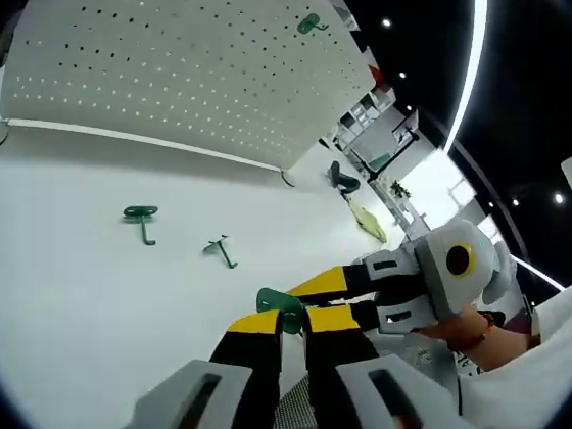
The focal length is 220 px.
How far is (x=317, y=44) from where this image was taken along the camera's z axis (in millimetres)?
296

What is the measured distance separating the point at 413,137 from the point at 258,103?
206.7cm

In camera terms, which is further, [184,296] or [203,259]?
[203,259]

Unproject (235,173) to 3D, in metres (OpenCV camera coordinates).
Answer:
(-0.106, -0.086, 0.437)

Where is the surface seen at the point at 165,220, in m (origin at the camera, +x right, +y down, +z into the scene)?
(-0.154, 0.008, 0.248)

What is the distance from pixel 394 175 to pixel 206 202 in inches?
221.23

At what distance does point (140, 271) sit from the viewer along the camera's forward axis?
184 millimetres

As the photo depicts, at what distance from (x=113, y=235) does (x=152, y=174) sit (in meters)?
0.125

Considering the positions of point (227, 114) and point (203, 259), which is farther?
point (227, 114)

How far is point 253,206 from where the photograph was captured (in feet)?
1.339

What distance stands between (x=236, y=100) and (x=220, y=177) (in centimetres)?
14.6

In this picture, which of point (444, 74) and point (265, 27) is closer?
point (265, 27)

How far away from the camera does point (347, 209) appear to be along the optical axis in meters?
0.851

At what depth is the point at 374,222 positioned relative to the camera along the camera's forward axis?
976 mm

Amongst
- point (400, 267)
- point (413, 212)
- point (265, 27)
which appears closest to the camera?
point (400, 267)

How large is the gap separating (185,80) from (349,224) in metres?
0.665

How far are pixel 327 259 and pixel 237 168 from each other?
0.935 ft

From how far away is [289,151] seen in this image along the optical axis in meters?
0.553

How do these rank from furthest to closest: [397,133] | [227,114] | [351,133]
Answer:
[351,133] → [397,133] → [227,114]

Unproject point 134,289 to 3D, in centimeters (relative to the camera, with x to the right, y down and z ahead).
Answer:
(-15.0, 7.5, 16.6)

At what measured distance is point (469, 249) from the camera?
11.4 centimetres

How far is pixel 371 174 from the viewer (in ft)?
6.903

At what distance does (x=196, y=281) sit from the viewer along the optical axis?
22.8 cm
